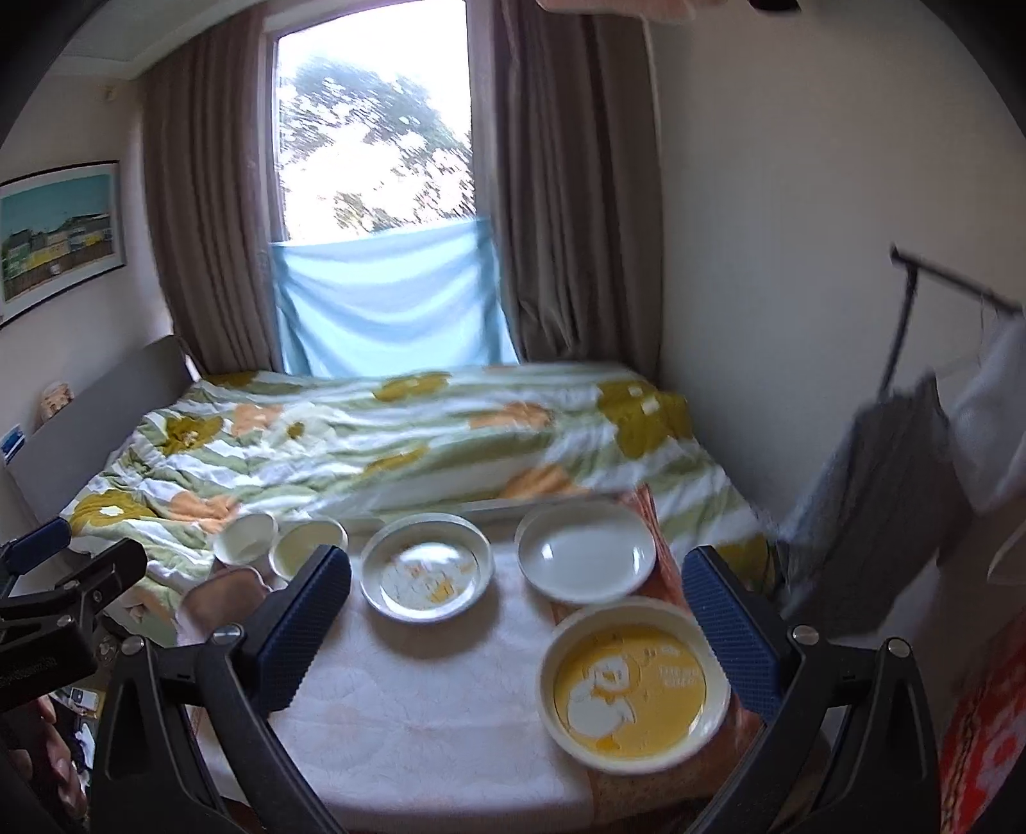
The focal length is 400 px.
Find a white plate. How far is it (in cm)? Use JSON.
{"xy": [589, 551], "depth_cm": 50.3}
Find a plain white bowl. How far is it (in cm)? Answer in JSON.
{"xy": [297, 545], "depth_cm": 47.2}
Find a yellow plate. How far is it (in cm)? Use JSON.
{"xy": [632, 684], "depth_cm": 33.2}
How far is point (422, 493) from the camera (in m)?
0.850
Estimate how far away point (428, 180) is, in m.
1.327
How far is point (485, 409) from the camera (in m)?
1.175
